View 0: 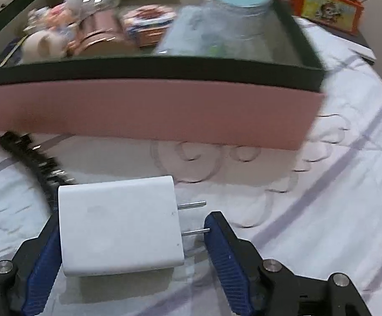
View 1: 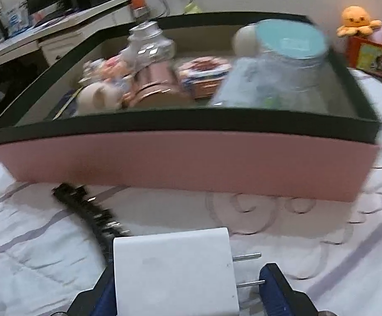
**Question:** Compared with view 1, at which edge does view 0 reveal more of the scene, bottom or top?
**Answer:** bottom

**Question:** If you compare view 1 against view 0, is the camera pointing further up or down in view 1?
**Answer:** up

